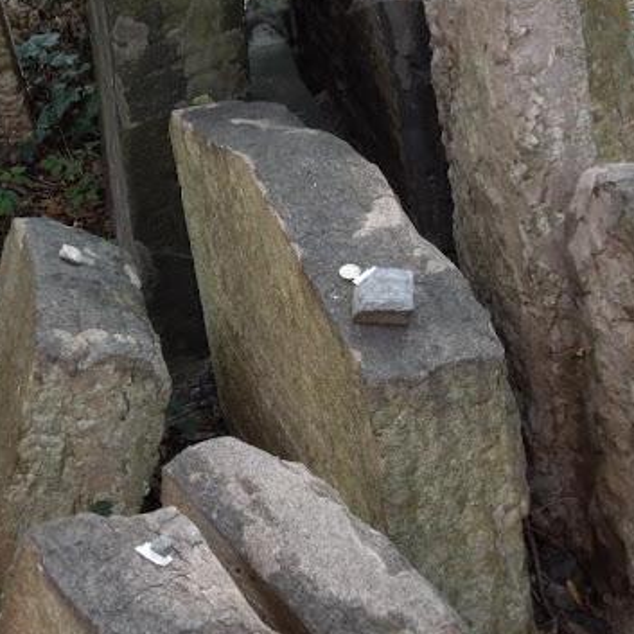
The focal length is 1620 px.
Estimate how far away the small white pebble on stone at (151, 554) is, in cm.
243.8
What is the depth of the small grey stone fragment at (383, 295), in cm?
296.1
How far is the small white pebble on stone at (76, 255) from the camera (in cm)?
335.2
